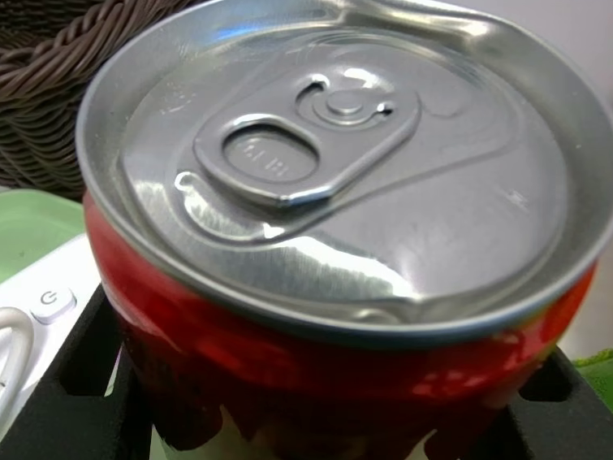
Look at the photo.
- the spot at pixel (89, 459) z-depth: 0.07 m.
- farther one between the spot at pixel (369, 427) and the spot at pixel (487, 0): The spot at pixel (487, 0).
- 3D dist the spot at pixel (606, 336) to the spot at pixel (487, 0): 0.17 m.
